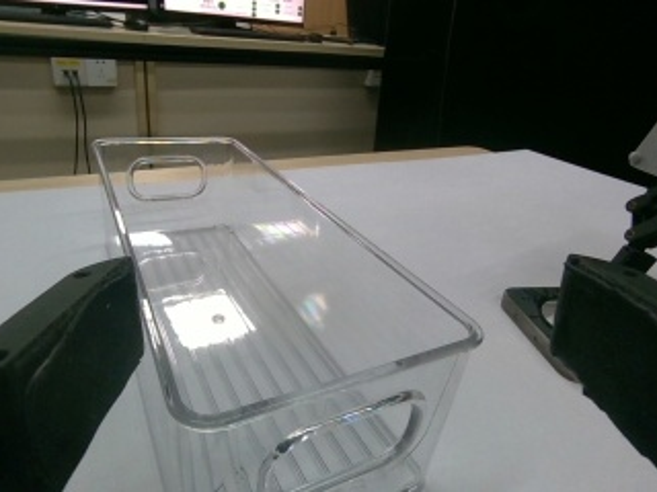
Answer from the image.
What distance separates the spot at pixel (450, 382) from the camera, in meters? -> 0.149 meters
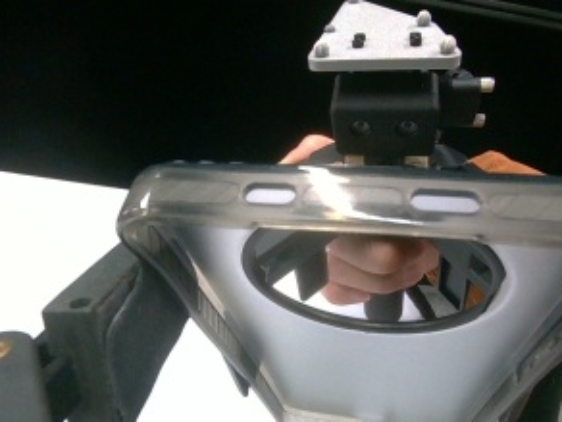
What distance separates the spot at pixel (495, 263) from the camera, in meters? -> 0.062 meters
